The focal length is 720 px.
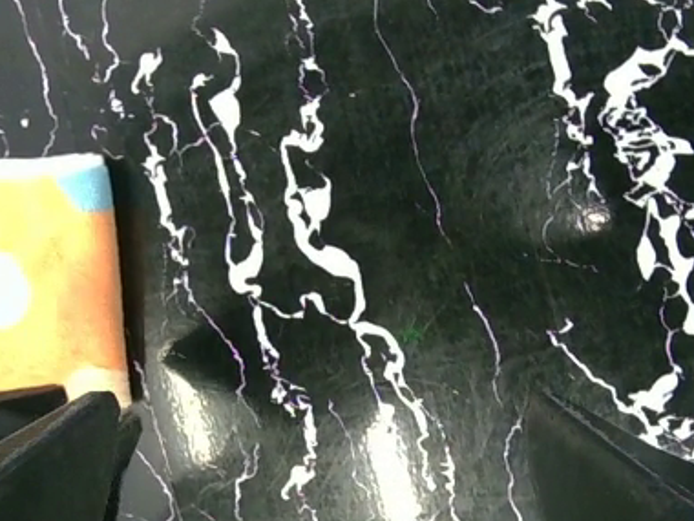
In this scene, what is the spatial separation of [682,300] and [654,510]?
0.668 feet

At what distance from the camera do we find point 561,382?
29.2cm

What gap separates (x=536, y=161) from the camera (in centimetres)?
28.9

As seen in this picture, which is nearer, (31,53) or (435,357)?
(435,357)

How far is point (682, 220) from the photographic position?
0.272 m

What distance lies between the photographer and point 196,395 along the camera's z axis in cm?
35.4

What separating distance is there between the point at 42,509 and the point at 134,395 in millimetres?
270

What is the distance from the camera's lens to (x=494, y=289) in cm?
29.8

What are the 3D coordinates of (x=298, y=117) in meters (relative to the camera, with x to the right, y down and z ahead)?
(-0.022, -0.063, 0.323)

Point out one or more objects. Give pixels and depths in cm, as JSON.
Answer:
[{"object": "table", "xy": [649, 145], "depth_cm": 27.4}]

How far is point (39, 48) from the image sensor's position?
1.214 ft

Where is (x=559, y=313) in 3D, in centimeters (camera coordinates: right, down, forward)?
(8.6, 2.2, 29.0)

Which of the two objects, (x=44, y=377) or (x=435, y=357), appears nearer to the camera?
(x=435, y=357)

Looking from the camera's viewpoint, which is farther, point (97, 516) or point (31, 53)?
point (31, 53)

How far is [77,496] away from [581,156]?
228mm

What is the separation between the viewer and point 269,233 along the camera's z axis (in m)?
0.332

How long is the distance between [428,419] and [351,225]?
0.092 m

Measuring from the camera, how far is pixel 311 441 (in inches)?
13.12
